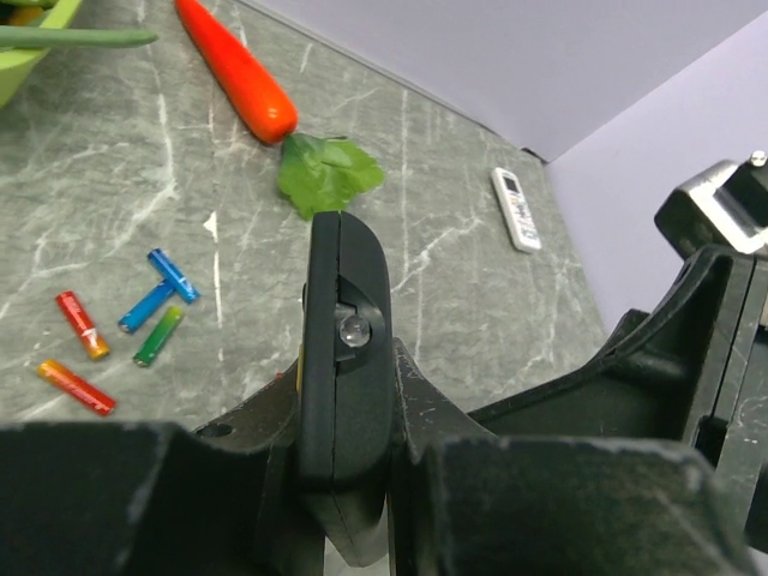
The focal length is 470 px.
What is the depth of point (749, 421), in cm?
12.9
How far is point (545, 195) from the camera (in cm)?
79.8
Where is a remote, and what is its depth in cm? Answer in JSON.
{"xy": [519, 219], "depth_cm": 64.9}
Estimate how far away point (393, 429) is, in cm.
7.6
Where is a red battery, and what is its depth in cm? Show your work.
Position in the image: (94, 345)
Edge pixels: (63, 293), (102, 356)
Apparent span = √((102 − 63)² + (356 − 293)²) = 74 px
Real span ≈ 4.4 cm
Depth = focal length × real span ÷ apparent span = 470 × 4.4 ÷ 74 = 27.9 cm
